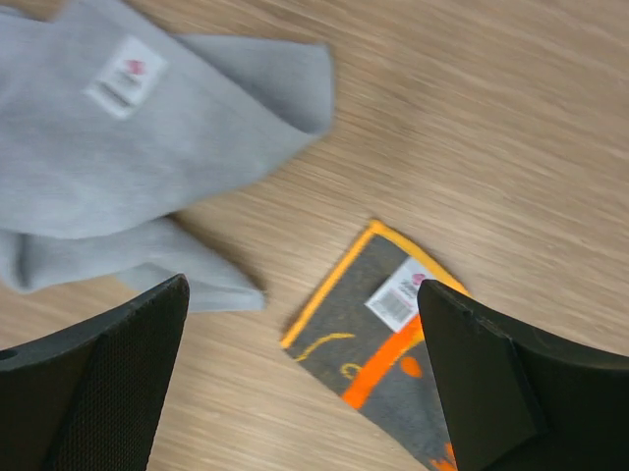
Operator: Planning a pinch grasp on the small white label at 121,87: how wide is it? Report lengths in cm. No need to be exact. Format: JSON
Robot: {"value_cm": 3}
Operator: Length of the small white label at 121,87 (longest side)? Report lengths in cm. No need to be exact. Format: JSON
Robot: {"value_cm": 5}
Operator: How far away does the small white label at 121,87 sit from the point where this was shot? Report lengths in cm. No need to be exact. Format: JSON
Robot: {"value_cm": 26}
